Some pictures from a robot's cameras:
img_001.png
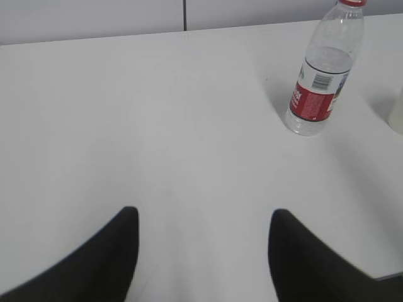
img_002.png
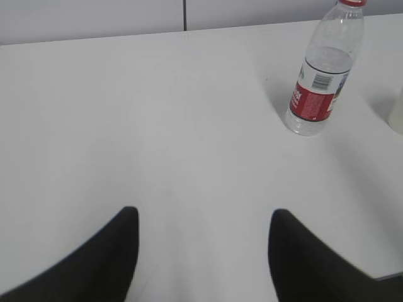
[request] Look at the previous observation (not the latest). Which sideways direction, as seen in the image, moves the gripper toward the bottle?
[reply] right
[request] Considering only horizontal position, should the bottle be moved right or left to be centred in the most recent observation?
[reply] left
